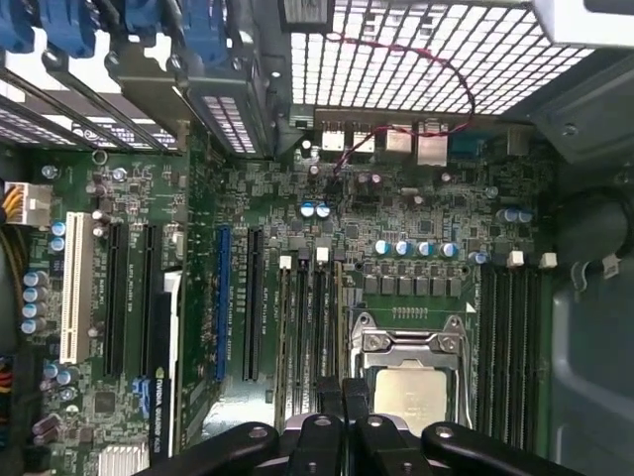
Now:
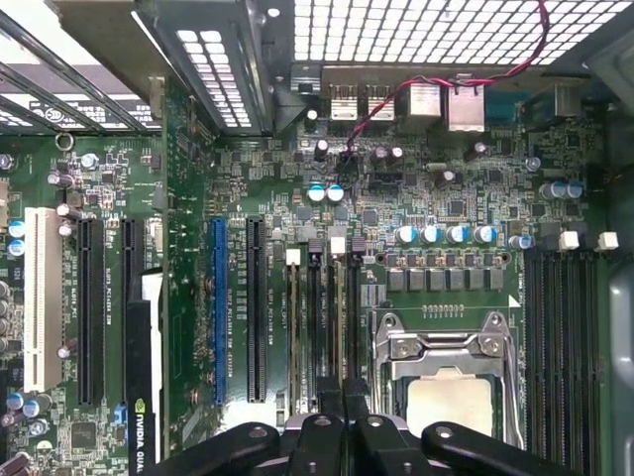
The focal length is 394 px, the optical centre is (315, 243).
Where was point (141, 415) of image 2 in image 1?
[160, 379]
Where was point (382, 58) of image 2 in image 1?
[364, 104]
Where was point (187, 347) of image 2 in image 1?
[196, 331]
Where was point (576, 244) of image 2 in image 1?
[521, 262]
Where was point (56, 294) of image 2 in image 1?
[88, 283]
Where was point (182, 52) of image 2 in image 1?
[205, 107]
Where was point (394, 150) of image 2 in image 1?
[373, 176]
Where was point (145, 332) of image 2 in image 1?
[166, 317]
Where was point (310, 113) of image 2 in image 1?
[305, 143]
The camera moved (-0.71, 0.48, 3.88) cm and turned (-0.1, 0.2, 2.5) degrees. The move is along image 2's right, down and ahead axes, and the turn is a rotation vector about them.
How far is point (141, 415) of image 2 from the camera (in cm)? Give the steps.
In image 1: (160, 379)
Lens distortion: small
Corrected for the turn = (160, 379) rotated by (0.1, -0.2, -2.5) degrees = (165, 385)
Shift in y = 385 − 415 = -30 px
Pixels from centre = 385 − 243 = 142 px
Depth = (focal length × move down − pixels from centre × move ahead) / shift = (394 × 0.48 − 142 × 3.88) / (-30) = (189.12 − 550.96) / (-30) = -361.84 / (-30) = 12.1 cm
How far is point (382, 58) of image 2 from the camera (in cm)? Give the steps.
In image 1: (364, 104)
Lens distortion: small
Corrected for the turn = (364, 104) rotated by (0.1, -0.2, -2.5) degrees = (357, 101)
Shift in y = 101 − 58 = 43 px
Pixels from centre = 101 − 243 = -142 px
Depth = (focal length × move down − pixels from centre × move ahead) / shift = (394 × 0.48 − (-142) × 3.88) / 43 = (189.12 − (-550.96)) / 43 = 740.08 / 43 = 17.2 cm
